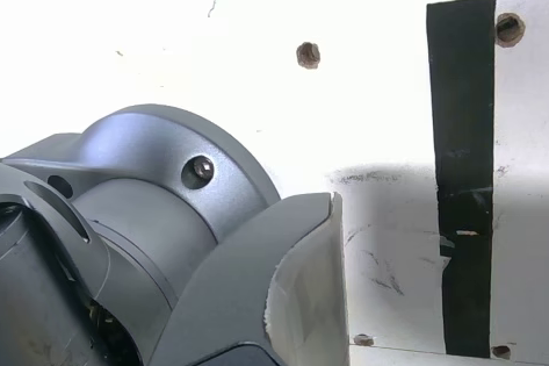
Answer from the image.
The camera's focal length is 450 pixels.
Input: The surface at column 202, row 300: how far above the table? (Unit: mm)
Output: 102 mm
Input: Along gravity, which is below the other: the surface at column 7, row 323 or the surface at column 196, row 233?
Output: The surface at column 196, row 233
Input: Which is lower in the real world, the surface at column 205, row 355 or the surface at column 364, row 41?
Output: The surface at column 364, row 41
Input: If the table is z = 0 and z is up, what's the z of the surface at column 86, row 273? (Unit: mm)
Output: 81 mm
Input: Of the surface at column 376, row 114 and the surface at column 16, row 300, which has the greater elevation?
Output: The surface at column 16, row 300
